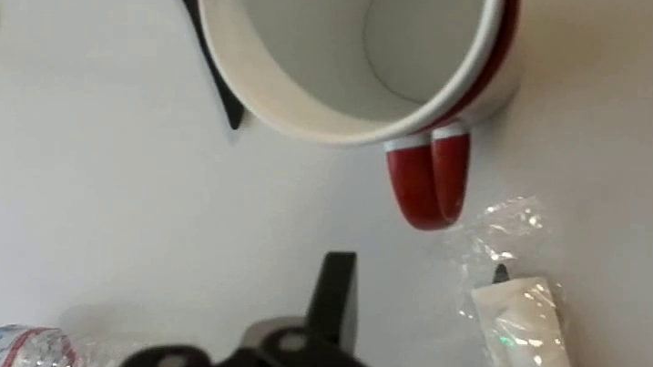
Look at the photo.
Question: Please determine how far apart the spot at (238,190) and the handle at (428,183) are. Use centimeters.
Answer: approx 15.4 centimeters

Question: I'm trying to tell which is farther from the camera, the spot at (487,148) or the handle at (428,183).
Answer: The spot at (487,148) is further.

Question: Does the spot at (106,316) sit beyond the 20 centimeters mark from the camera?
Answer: yes

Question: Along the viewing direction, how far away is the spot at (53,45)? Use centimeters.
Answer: 41.2 centimeters.

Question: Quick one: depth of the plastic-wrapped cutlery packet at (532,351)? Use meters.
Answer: About 0.298 meters from the camera.

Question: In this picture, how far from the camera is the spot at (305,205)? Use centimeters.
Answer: The camera is 35.6 centimeters from the spot at (305,205).

